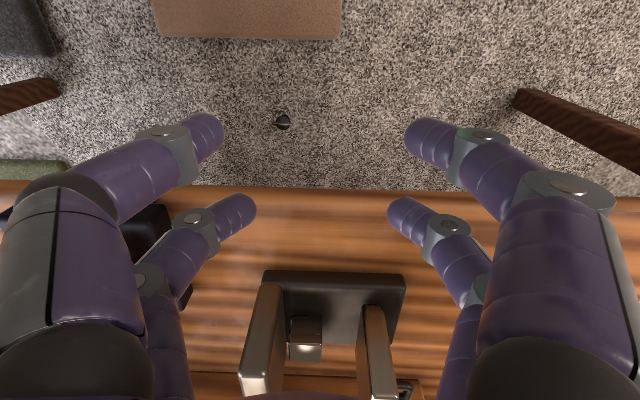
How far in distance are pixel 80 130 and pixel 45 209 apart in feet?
4.846

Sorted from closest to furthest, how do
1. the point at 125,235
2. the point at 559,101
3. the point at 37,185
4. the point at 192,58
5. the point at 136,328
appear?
the point at 136,328, the point at 37,185, the point at 125,235, the point at 559,101, the point at 192,58

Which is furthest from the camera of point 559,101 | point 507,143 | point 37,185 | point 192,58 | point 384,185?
point 384,185

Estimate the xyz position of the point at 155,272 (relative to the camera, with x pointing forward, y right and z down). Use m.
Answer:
(0.110, -0.062, 0.027)

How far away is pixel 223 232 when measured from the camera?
146 mm

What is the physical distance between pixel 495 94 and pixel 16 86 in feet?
5.363

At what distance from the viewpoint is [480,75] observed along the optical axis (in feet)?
3.411

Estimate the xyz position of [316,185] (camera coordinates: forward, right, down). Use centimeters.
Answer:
(130.4, -1.6, -6.4)

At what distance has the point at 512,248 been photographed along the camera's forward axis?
0.065 meters

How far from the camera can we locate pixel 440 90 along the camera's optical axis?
107.1 centimetres

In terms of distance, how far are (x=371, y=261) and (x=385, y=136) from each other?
0.823m

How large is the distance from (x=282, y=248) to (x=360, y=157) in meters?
0.854

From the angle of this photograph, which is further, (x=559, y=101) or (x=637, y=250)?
(x=559, y=101)

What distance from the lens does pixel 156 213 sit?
378 mm

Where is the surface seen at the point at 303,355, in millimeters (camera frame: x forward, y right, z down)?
(445, -25, 236)

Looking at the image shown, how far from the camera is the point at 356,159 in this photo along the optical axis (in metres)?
1.230

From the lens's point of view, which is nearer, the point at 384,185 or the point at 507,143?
the point at 507,143

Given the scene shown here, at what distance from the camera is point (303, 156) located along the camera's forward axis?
122.9 centimetres

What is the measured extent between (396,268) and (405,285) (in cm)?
2.9

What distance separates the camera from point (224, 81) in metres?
1.074

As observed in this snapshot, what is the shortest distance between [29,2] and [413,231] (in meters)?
1.385

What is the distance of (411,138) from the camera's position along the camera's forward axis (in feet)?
0.436

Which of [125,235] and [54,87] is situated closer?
[125,235]
